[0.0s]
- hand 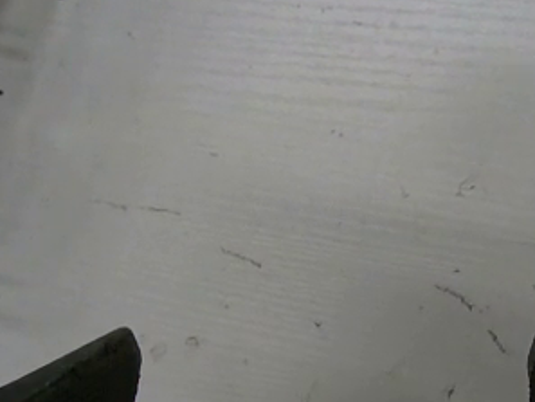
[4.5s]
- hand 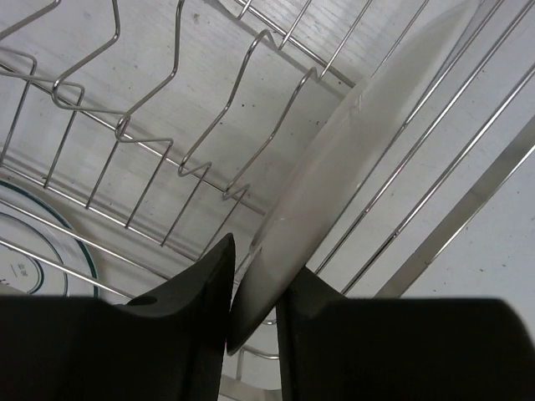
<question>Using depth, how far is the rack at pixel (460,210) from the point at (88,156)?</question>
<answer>30.8 centimeters</answer>
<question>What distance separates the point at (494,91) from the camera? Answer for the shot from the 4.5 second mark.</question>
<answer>24.9 centimeters</answer>
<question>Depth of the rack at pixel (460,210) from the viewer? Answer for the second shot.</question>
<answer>28.4 centimeters</answer>
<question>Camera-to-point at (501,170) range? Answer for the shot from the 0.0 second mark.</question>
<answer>23.5 centimeters</answer>
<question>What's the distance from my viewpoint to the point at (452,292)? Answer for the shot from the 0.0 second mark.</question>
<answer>24.5 centimeters</answer>
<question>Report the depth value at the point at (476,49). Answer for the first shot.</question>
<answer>23.3 centimeters</answer>
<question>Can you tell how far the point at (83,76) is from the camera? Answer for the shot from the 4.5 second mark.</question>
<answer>22.4 centimeters</answer>
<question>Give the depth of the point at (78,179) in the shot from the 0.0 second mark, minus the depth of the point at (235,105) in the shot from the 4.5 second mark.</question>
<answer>4.3 centimeters</answer>
